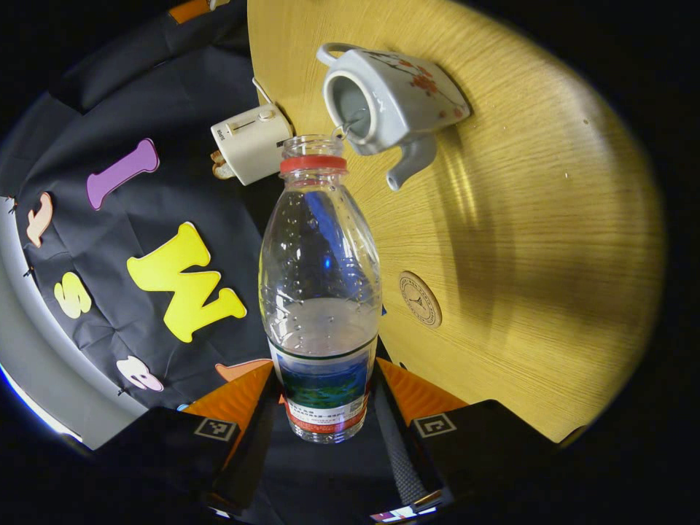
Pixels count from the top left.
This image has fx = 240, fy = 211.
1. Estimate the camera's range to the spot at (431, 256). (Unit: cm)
Depth: 22.3 centimetres.
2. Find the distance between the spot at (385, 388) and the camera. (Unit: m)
Approximately 0.105 metres.
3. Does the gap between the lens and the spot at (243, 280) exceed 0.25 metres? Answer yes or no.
yes
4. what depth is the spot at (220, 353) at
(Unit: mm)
573 millimetres.
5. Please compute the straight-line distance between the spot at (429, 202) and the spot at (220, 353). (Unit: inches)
Approximately 27.6 inches.
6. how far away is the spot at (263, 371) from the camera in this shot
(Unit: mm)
Maybe 117 millimetres.
